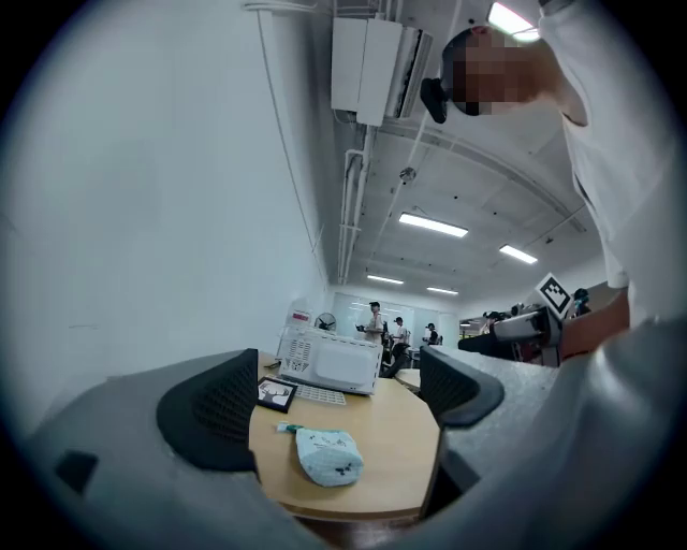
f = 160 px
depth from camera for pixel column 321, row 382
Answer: 65.9 cm
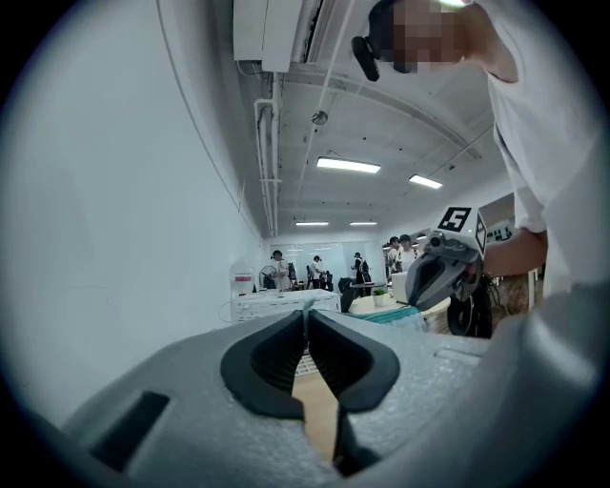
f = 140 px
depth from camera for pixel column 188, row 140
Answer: 69.5 cm
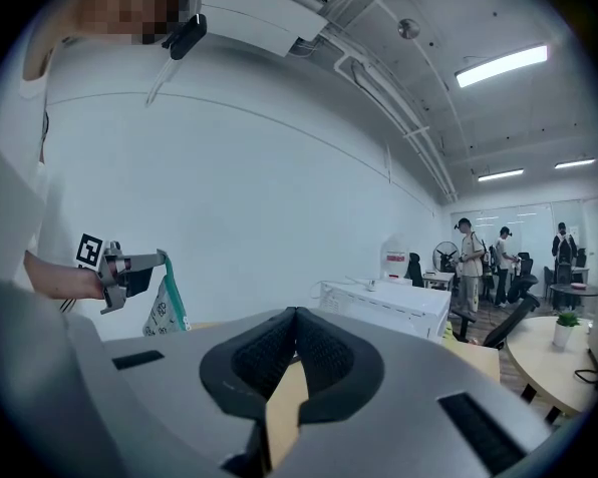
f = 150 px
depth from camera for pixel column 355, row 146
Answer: 153.2 cm
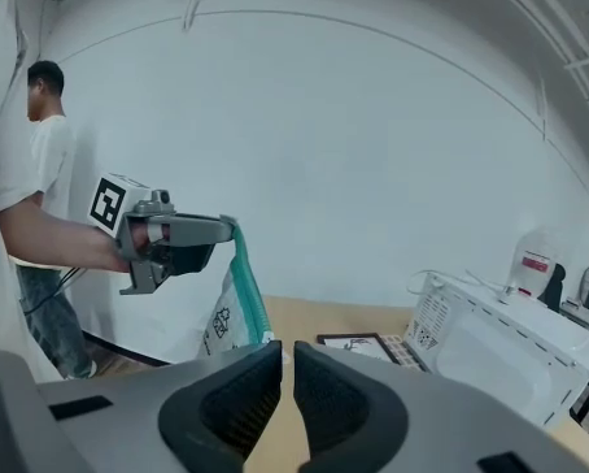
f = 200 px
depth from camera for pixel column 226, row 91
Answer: 76.7 cm
